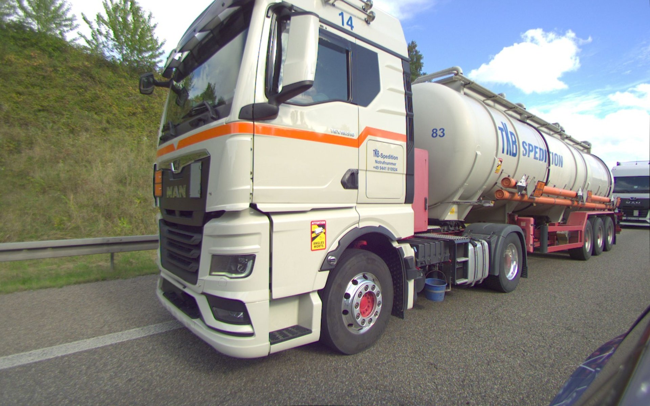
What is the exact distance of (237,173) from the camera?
99.8 inches

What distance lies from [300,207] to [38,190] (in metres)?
11.4

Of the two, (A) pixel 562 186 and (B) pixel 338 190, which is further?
(A) pixel 562 186

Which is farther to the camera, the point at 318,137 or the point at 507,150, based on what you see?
the point at 507,150

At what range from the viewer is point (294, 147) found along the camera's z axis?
2783 mm

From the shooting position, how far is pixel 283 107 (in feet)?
8.90

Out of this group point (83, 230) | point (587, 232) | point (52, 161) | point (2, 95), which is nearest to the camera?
point (587, 232)

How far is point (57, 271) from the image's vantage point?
25.9ft

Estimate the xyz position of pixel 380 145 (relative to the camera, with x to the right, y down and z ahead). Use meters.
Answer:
(0.61, -0.53, 3.45)

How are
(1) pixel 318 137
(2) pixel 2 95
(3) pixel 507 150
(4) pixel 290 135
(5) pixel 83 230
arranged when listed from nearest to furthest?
(4) pixel 290 135
(1) pixel 318 137
(3) pixel 507 150
(5) pixel 83 230
(2) pixel 2 95

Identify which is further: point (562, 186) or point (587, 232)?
point (587, 232)

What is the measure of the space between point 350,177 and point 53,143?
14.0 metres

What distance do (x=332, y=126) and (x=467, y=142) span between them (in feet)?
9.66

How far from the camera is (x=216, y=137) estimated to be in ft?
9.04

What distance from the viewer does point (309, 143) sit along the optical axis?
2855 mm

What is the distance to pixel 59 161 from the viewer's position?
1180 centimetres

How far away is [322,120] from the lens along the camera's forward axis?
2941mm

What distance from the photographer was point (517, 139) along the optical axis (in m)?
6.09

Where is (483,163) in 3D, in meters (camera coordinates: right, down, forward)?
(2.62, -0.55, 5.41)

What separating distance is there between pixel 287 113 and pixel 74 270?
8046mm

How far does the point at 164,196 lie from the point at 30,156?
11.1 meters

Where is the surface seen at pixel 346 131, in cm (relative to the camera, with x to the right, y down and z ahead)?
(24, -60, 311)

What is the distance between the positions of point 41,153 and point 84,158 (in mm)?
1234
